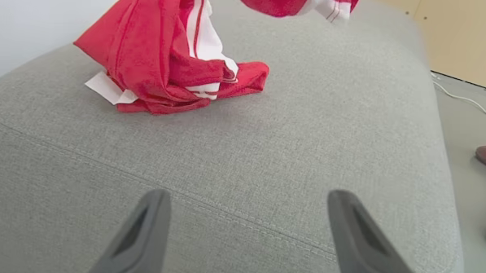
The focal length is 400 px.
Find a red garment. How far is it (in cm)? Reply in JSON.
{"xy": [155, 43], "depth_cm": 35.4}
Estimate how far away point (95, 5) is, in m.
0.618
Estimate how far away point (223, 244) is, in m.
0.348
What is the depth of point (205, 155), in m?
0.372
